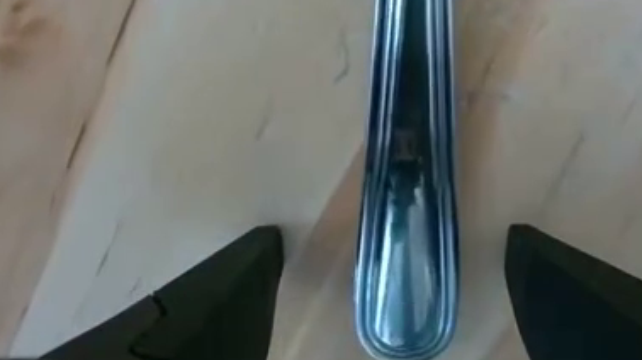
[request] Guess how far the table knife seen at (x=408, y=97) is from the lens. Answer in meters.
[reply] 0.090 m.
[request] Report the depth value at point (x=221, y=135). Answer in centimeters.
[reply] 9.5 cm.
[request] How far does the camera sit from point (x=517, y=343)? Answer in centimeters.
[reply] 10.3 cm.
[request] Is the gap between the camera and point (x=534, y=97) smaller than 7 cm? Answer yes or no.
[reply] No.
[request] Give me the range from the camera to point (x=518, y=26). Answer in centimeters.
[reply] 8.6 cm.
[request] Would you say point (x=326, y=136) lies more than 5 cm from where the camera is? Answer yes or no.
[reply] Yes.
